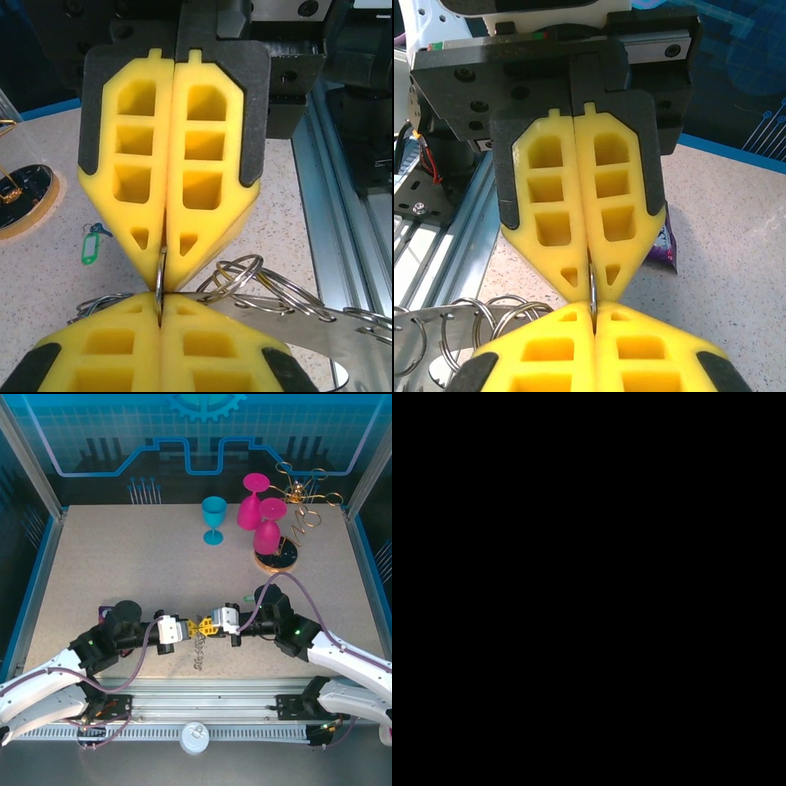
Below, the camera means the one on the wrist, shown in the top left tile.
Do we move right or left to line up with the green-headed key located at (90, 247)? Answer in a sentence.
The lateral correction needed for the green-headed key located at (90, 247) is to the left.
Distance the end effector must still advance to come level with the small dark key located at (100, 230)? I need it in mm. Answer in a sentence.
Depth-wise, along the approach, the small dark key located at (100, 230) lies in front of the fingers by 297 mm.
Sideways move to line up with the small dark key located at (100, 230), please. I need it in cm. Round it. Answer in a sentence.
To be in line with the small dark key located at (100, 230), the fingertips should slide 8 cm to the left.
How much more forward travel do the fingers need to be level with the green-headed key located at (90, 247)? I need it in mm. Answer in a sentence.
Along the gripper's pointing direction, the green-headed key located at (90, 247) lies ahead of the fingertips by 275 mm.
